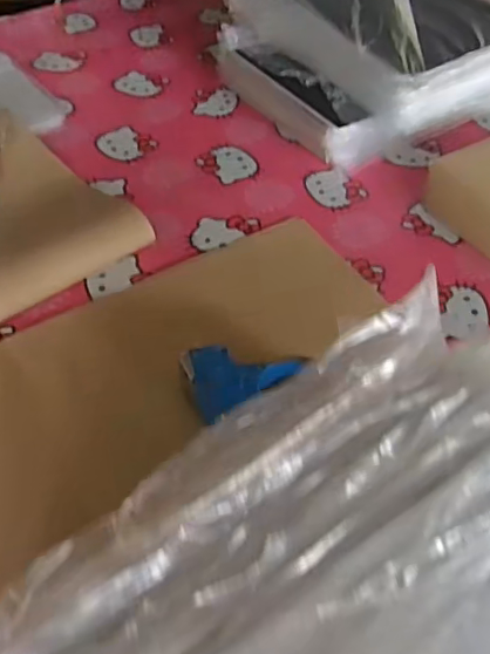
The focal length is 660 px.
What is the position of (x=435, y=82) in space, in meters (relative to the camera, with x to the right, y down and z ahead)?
(0.242, -0.311, 0.812)

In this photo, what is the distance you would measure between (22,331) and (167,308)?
155 mm

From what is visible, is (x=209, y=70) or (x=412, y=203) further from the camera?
(x=209, y=70)

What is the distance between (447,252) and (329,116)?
0.245m

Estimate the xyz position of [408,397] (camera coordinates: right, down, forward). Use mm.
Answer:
(49, 21, 197)

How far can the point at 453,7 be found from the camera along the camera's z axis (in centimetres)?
93.0

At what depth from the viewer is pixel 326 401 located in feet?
0.633

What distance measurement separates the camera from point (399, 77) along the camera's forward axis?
801 mm

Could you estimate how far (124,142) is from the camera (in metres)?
0.923

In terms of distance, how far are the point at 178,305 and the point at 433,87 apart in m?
0.429

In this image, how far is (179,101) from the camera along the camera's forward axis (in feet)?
3.293

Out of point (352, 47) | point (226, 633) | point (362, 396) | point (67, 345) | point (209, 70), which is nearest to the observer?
point (226, 633)

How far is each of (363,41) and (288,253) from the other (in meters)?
0.302

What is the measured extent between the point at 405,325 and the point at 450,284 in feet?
1.965

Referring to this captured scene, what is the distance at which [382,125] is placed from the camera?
846 millimetres

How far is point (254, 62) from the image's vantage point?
958mm

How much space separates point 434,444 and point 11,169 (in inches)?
32.07

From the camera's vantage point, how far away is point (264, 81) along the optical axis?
0.946 metres

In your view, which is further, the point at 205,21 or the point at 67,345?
the point at 205,21

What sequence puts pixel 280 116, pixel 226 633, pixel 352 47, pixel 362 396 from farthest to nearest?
1. pixel 280 116
2. pixel 352 47
3. pixel 362 396
4. pixel 226 633

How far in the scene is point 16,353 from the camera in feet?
2.240

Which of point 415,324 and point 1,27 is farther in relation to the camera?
point 1,27

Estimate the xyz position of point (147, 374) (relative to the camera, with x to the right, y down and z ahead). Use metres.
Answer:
(-0.101, 0.049, 0.687)
